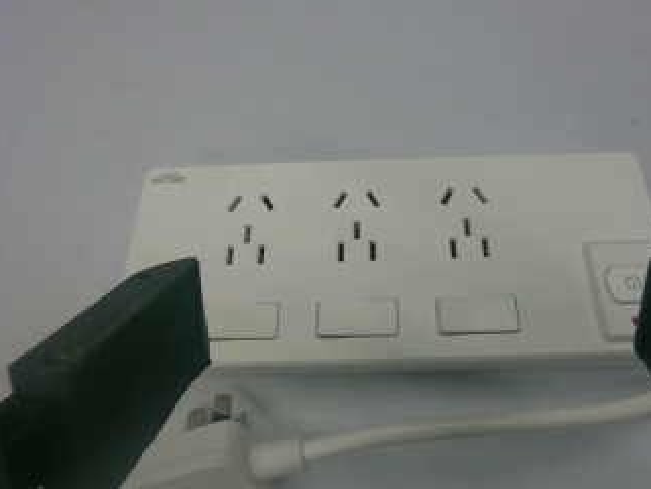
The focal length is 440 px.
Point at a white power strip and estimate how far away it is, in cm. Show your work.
Location: (442, 261)
Edges: (392, 161), (397, 367)
Size in pixels = sqrt((397 - 392)^2 + (367 - 161)^2) = 206 px
True size: about 8.5 cm
Distance from the camera = focal length * true size / size in pixels = 440 * 8.5 / 206 = 18.2 cm
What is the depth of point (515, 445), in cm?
16.7
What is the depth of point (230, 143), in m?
0.227
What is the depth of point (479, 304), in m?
0.163
